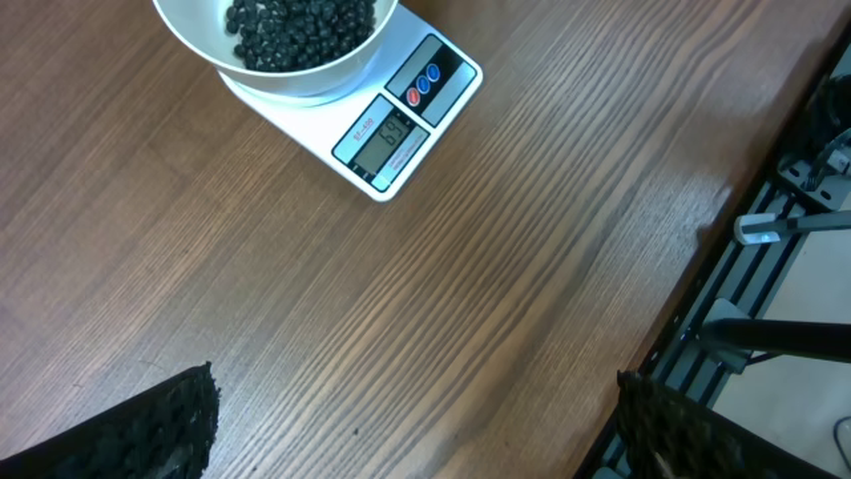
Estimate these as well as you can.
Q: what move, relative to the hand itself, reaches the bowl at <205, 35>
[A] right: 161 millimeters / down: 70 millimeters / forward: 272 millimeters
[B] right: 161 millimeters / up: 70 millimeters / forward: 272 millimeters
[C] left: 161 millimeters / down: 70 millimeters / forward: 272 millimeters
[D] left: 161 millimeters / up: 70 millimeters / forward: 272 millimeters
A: D
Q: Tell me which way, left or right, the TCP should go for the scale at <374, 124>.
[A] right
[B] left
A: B
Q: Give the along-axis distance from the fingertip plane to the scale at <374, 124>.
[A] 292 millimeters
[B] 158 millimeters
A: A
